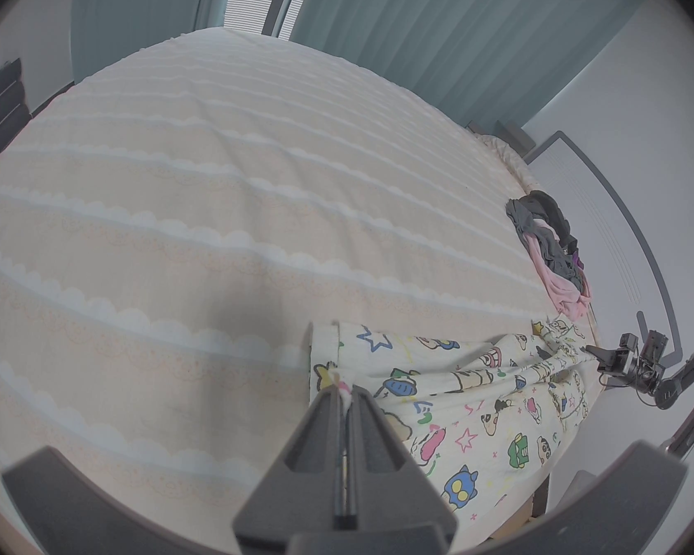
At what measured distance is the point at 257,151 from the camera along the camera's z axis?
0.212 metres

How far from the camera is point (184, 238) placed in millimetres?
138

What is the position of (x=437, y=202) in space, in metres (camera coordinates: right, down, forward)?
(0.152, -0.127, 0.333)

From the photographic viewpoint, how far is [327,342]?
14.5 centimetres

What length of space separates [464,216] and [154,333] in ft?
1.466

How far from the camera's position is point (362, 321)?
17.4 cm

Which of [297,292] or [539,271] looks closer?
[297,292]

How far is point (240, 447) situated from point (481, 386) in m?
0.199

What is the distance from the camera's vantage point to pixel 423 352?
0.170 meters

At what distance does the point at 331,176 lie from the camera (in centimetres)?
24.3

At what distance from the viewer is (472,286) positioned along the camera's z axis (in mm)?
270

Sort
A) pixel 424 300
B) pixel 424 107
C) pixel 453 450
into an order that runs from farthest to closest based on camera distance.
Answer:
pixel 424 107 → pixel 424 300 → pixel 453 450

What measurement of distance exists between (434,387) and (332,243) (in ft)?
0.494

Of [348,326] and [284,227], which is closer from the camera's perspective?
[348,326]

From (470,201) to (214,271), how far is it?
48.2 cm

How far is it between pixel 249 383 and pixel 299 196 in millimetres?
174

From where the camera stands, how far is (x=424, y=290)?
224 millimetres

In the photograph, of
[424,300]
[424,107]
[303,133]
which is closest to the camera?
[424,300]

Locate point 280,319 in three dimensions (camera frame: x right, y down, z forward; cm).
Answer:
(-4.7, 3.0, 14.7)

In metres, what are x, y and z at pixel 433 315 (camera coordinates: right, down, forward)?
(0.091, 0.040, 0.213)

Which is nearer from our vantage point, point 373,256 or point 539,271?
point 373,256

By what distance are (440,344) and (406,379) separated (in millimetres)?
64

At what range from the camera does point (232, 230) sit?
15.9cm
